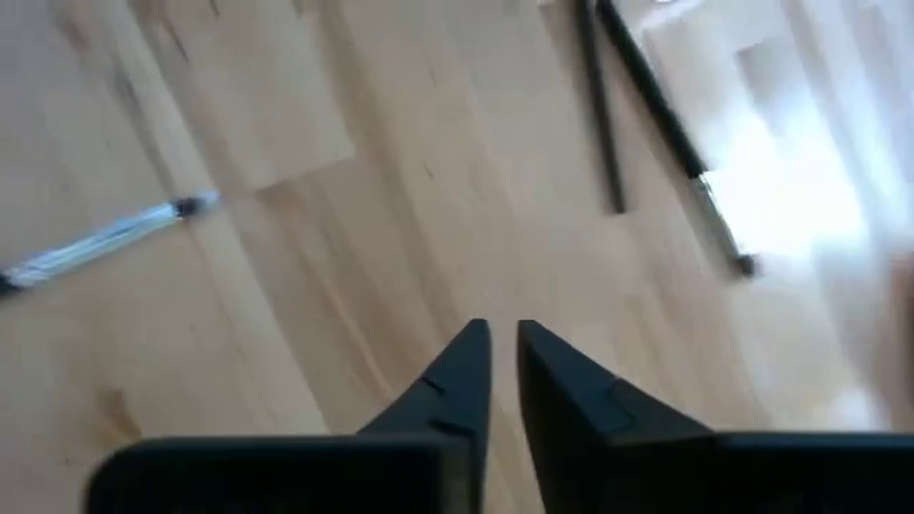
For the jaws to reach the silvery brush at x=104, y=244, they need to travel eleven centimetres left, one centimetre up and three centimetres forward.
